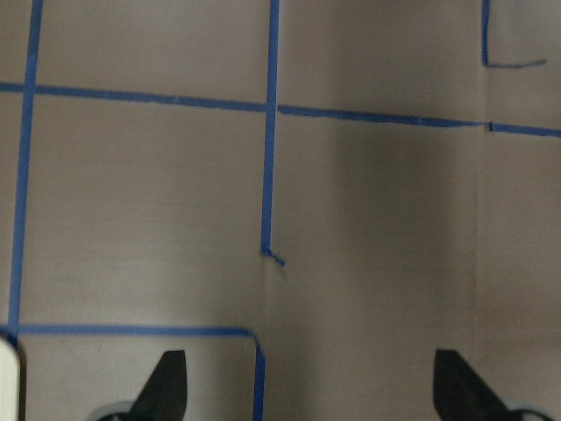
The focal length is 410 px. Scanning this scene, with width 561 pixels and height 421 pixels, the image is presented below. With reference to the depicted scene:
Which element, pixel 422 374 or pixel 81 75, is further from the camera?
pixel 422 374

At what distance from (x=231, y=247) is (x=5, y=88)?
271mm

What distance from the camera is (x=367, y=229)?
1.440 ft

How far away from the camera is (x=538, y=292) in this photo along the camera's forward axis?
46.4cm

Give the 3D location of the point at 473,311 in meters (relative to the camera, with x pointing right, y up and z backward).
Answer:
(0.212, -0.111, -0.452)

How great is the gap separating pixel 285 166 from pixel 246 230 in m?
0.079

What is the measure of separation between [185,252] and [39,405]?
0.659ft

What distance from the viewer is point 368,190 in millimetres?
441

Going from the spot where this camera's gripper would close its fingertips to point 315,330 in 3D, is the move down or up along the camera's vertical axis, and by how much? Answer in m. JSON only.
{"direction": "down", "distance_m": 0.066}

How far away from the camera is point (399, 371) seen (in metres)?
0.438

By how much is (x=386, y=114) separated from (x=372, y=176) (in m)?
0.072

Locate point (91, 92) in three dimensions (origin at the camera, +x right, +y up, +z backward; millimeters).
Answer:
(-191, 120, -407)

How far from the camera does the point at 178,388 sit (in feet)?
0.438

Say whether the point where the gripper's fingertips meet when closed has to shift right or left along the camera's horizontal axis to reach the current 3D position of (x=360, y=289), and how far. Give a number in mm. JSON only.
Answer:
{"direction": "right", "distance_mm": 71}

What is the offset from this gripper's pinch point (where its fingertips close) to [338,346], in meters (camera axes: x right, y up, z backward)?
(0.047, -0.085, -0.269)

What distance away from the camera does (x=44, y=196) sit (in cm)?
39.6

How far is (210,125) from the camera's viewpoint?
42.1 centimetres

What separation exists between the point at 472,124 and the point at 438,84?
6.0cm

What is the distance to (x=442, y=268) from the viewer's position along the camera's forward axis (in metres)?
0.449

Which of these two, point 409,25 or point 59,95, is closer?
point 59,95

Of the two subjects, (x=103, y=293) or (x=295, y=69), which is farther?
(x=295, y=69)

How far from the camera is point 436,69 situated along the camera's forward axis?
0.459 meters

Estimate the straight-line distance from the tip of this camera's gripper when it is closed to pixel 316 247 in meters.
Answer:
0.271

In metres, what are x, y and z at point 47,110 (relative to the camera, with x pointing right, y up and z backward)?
(-0.232, 0.101, -0.400)

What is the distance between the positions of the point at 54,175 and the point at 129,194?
7.3 centimetres
